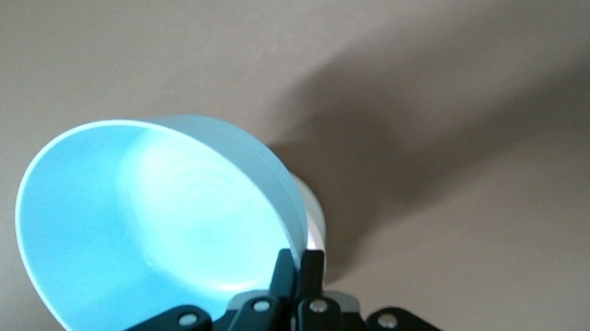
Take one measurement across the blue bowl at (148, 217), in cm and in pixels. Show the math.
Physical size: about 10.8 cm
Edges: (20, 249), (296, 188)
Size in the image = sqrt((296 - 20)^2 + (249 - 188)^2) = 283 px
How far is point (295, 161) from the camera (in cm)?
31.0
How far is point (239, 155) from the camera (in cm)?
14.7
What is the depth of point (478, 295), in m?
0.304
